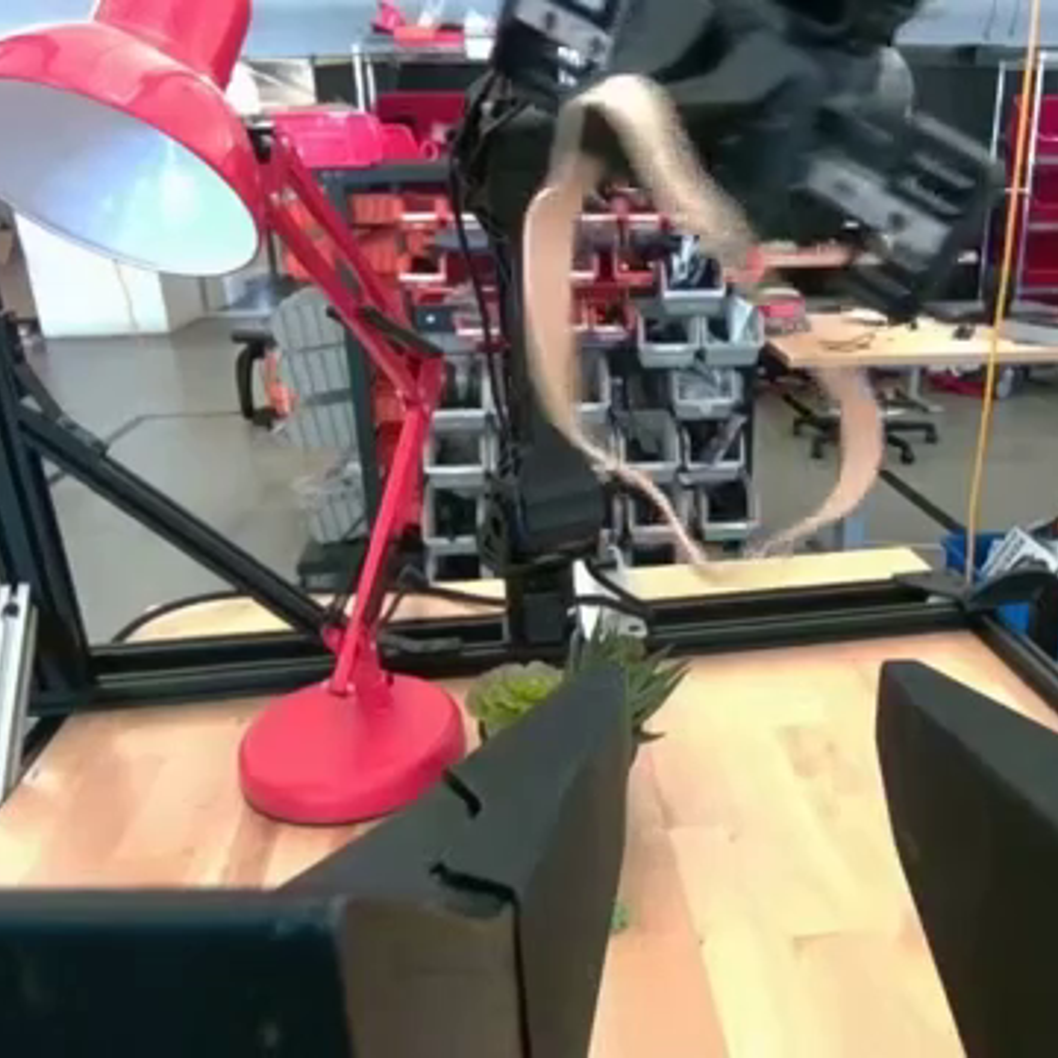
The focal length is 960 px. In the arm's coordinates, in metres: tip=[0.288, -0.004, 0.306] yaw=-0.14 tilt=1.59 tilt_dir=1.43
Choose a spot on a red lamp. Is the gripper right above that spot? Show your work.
Red lamp: at (86, 121)
Where the gripper would land: below the picture
Offset right in the picture ≈ -0.233 m
Offset up in the picture ≈ 0.306 m
Picture right, in the arm's axes = (cos(yaw), sin(yaw)) = (cos(-0.14), sin(-0.14)) = (0.990, -0.140)
Picture up, in the arm's axes = (-sin(yaw), cos(yaw)) = (0.140, 0.990)
Move = offset right · picture right + offset up · picture up = -0.233 · (0.990, -0.140) + 0.306 · (0.140, 0.990) = (-0.188, 0.336) m
Target = tip + move = (0.288, -0.004) + (-0.188, 0.336) = (0.100, 0.332) m
Length of the move = √((-0.188)² + 0.336²) = 0.385 m
Lined up (within 0.02 m)? 0.385 ≥ 0.02, so no
